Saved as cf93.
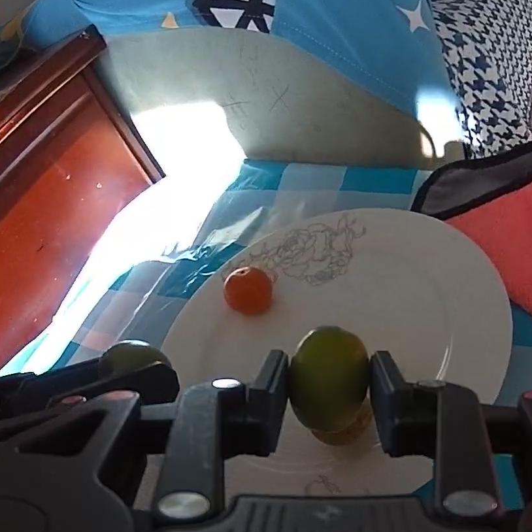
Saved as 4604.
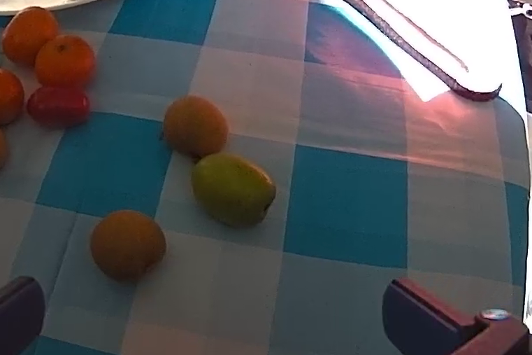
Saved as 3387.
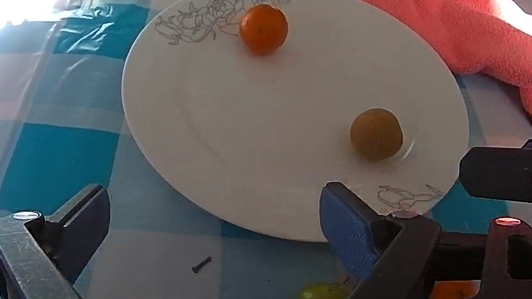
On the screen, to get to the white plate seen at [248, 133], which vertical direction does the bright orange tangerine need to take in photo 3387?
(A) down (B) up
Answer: A
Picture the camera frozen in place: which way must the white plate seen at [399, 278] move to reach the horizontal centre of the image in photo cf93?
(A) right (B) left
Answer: B
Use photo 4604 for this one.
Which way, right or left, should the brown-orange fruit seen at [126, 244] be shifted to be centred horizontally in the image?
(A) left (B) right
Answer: B
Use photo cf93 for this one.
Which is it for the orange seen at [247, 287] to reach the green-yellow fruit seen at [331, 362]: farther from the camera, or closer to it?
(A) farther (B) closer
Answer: B
